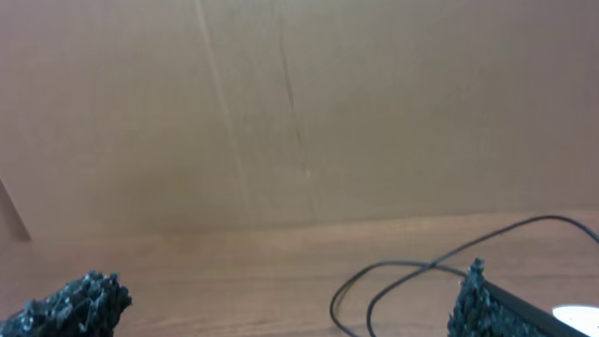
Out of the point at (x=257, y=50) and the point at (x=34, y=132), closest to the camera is the point at (x=257, y=50).
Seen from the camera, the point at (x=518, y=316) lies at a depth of 2.9 in.
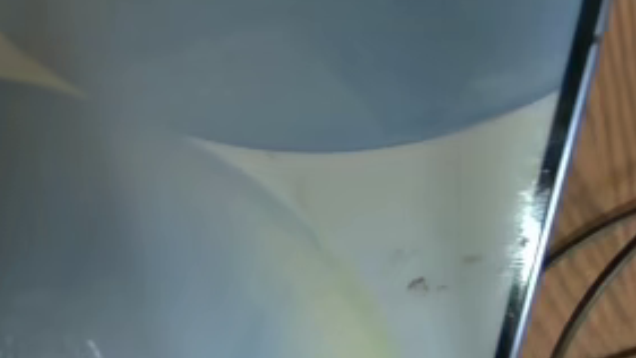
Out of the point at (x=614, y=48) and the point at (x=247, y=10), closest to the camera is the point at (x=247, y=10).
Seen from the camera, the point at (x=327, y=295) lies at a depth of 2.9 in.
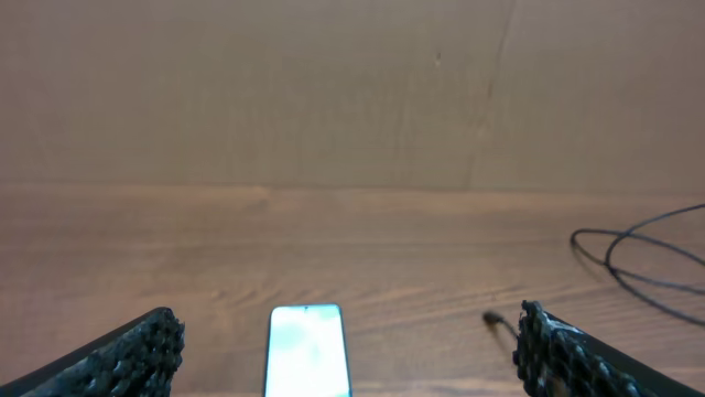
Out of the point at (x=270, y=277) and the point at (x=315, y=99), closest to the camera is the point at (x=270, y=277).
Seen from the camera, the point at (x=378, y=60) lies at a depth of 21.8 in.
